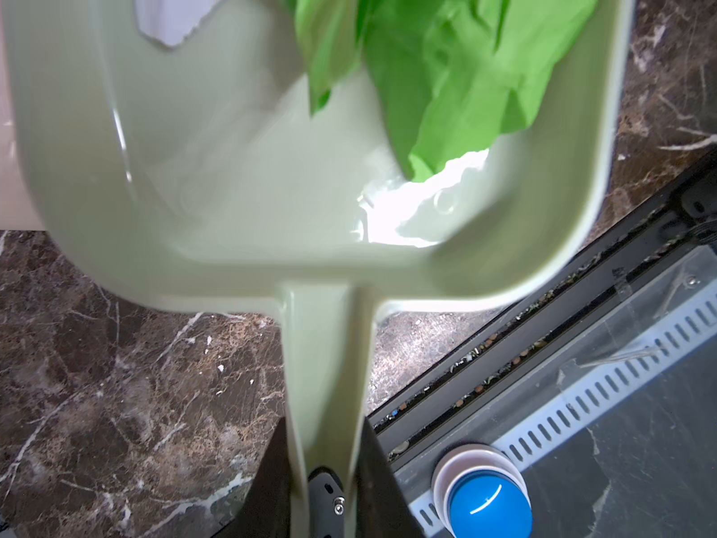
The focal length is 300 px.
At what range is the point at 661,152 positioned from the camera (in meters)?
0.321

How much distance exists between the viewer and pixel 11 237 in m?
0.303

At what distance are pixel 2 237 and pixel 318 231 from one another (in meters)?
0.463

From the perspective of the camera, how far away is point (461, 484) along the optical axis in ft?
0.965

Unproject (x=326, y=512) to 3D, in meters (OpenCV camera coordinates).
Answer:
(-0.007, 0.046, 0.062)

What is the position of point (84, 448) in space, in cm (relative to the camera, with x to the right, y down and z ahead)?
(-31.7, 19.4, 31.7)

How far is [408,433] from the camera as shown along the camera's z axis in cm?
32.6

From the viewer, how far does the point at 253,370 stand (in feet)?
1.045

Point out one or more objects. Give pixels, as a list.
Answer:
- pale green dustpan (227,186)

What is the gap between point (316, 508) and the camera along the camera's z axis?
62 millimetres

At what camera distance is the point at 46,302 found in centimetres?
30.9

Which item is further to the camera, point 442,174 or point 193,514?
point 193,514

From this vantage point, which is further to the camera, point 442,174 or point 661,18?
point 661,18

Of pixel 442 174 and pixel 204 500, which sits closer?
pixel 442 174

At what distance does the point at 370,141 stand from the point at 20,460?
527mm

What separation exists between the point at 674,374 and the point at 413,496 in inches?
10.71

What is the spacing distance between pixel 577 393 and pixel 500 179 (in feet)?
1.082

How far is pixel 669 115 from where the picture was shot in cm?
31.9
